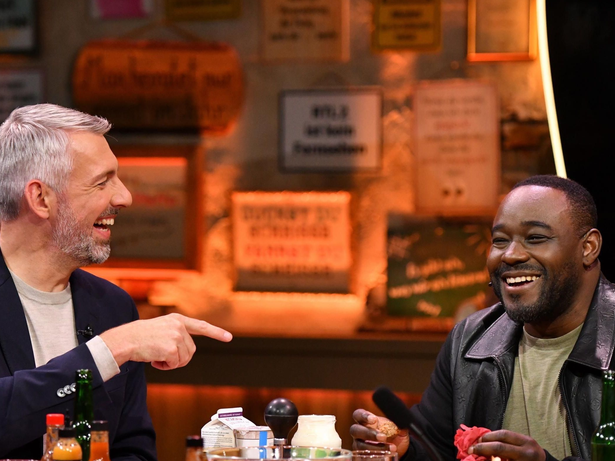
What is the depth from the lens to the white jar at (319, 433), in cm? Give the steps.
Edge pixels: (291, 439), (341, 442)
Real size across the view ≈ 10.8 cm
Size in pixels = √((341 - 291)² + (442 - 439)²) = 50 px
Focal length ≈ 2150 px
Distance from the camera = focal length × real size / size in pixels = 2150 × 10.8 / 50 = 464.4 cm
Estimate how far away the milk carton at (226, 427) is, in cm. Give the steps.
Edge pixels: (241, 407), (203, 447)
Real size across the view ≈ 11.9 cm
Size in pixels = √((241 - 203)² + (447 - 407)²) = 55 px
Distance from the camera = focal length × real size / size in pixels = 2150 × 11.9 / 55 = 465.2 cm
